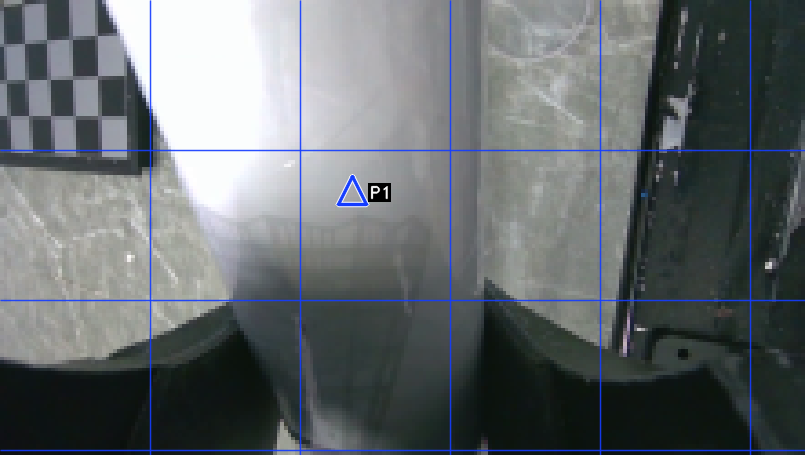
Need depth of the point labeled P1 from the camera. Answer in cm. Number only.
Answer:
6.9
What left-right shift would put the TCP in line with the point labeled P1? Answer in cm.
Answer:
left 0.2
